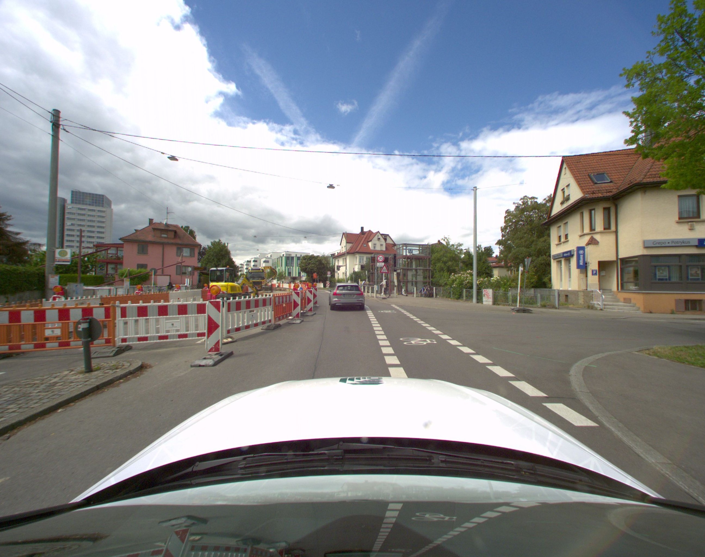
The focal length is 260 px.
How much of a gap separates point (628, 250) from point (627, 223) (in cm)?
168

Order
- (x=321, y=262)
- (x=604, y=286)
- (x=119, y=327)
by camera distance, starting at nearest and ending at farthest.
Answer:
(x=119, y=327) → (x=604, y=286) → (x=321, y=262)

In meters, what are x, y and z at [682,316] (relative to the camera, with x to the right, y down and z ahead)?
(16.82, 2.02, 13.65)

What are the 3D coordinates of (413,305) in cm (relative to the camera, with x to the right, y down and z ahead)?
(351, 177, 1662)

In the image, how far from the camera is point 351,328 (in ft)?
28.1

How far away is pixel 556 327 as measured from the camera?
9.28m

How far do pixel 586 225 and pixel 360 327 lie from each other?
1982cm

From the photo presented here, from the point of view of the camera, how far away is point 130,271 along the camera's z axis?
34.6 metres

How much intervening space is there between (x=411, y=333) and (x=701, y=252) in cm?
1949

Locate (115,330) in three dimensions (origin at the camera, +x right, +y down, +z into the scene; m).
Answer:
(-7.85, 1.72, 8.56)

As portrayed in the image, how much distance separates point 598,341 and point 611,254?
15616mm

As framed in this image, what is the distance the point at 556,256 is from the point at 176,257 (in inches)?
1925

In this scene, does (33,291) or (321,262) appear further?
(321,262)

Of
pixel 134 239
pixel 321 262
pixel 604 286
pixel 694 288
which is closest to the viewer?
pixel 694 288

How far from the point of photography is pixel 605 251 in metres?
17.9

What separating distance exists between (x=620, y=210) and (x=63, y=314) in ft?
89.2

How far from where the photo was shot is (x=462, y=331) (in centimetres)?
798

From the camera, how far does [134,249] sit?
125 ft

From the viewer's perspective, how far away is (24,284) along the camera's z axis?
1449 centimetres

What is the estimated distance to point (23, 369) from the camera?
4830 mm

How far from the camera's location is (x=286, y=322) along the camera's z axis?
380 inches

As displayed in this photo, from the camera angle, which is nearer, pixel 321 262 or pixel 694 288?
pixel 694 288

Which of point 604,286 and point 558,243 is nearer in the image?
point 604,286
